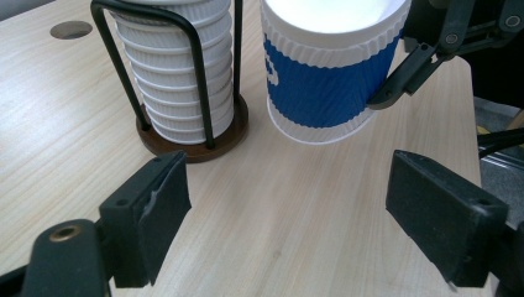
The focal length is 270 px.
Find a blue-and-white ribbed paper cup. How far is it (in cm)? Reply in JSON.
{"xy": [331, 37], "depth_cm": 10.1}
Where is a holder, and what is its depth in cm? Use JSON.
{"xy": [203, 151], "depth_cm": 23.6}
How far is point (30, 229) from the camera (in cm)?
19.2
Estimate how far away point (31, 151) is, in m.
0.232
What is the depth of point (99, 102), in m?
0.277
